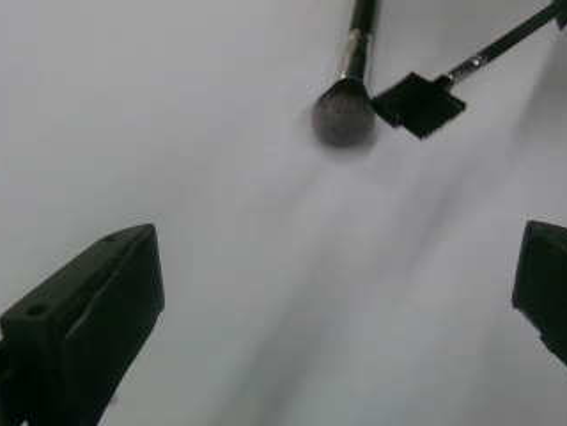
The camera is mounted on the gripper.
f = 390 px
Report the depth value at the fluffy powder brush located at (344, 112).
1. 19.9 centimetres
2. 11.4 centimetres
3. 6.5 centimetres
1
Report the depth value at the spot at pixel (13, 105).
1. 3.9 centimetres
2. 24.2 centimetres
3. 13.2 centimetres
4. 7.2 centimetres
2
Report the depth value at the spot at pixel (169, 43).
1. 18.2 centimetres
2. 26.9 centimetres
2
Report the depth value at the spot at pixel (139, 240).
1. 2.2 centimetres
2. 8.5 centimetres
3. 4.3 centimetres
2
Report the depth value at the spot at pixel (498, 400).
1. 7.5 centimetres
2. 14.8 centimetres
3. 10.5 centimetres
2
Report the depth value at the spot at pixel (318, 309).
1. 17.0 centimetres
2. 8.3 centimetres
1
